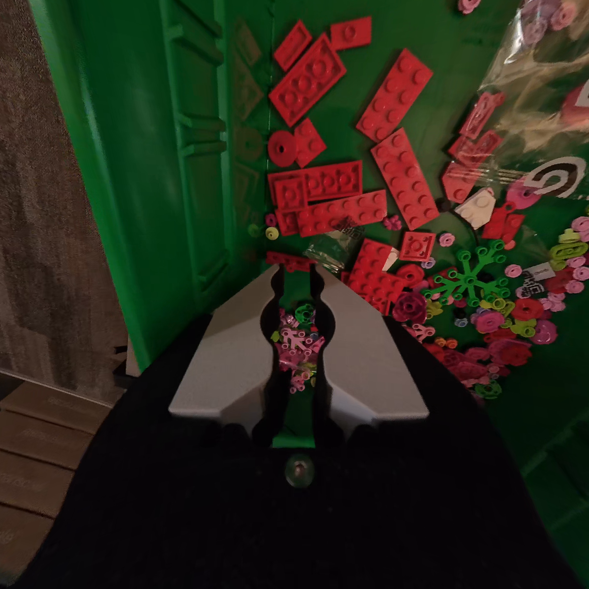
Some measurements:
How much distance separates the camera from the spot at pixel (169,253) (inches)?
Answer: 3.2
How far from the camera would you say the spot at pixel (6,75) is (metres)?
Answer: 0.823
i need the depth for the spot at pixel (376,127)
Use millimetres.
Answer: 122
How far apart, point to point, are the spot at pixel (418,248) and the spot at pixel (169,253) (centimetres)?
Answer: 13.1
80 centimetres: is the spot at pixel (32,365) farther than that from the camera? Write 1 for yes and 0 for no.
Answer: 1
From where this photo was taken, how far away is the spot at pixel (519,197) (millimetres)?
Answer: 129
